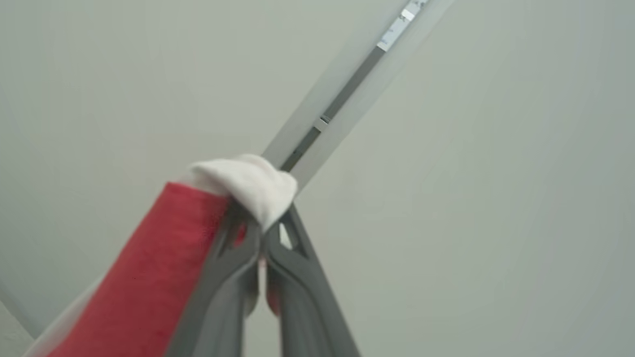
Input: From the camera, how far is the point at (502, 306)?
Output: 60.8 centimeters.
Input: please estimate depth for the point at (102, 215)
Output: 65.2 centimeters.
Input: Checking: how far is the point at (539, 115) from my camera right now?
Output: 60.8 centimeters.
Input: Depth to the point at (167, 34), please.
Output: 64.8 centimeters.
Input: I want to know how far the point at (107, 37) is from the camera.
Output: 65.4 centimeters.
Input: Please report the distance between the lens and the point at (413, 300).
Output: 61.7 centimeters.
Input: how far away is the point at (107, 175) from the camera in this shot
Output: 65.1 centimeters.
